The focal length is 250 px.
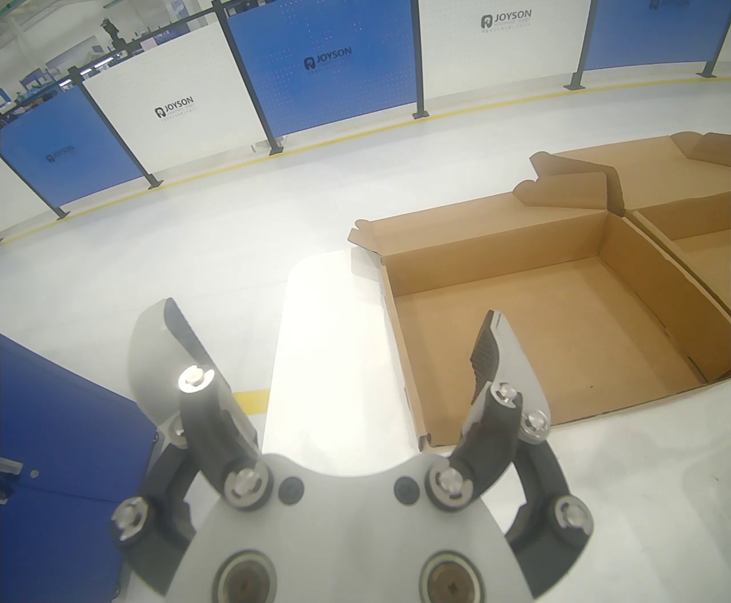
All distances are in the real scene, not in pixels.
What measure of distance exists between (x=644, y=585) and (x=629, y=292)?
1.012 feet

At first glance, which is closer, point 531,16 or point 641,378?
point 641,378

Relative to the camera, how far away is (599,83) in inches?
88.23

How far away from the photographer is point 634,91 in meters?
2.00

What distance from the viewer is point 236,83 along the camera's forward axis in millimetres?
2154

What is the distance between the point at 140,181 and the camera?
2842 millimetres

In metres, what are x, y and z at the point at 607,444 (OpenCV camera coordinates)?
(0.246, 0.139, 0.245)

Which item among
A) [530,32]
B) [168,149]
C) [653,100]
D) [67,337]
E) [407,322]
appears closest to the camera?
[407,322]

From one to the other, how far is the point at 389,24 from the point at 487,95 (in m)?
1.16

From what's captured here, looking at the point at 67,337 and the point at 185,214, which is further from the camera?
the point at 185,214

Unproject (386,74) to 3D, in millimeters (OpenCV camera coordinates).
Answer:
(282, -1826, 2069)

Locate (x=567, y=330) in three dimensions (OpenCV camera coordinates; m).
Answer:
(0.271, 0.039, 0.320)

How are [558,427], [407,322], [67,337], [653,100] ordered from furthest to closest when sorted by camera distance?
[653,100], [67,337], [407,322], [558,427]

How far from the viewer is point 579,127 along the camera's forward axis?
1.78m

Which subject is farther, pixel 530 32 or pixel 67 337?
pixel 530 32

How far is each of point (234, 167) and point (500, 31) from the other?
102.33 inches

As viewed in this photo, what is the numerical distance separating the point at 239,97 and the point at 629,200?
2833 millimetres

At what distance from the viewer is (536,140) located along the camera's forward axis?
176.9 centimetres

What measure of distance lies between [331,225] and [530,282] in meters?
1.40

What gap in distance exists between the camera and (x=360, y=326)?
39.1 centimetres

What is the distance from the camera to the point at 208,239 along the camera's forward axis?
187.2 cm

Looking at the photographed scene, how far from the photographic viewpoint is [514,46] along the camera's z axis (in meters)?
2.14

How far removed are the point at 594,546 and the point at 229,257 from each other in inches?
72.61
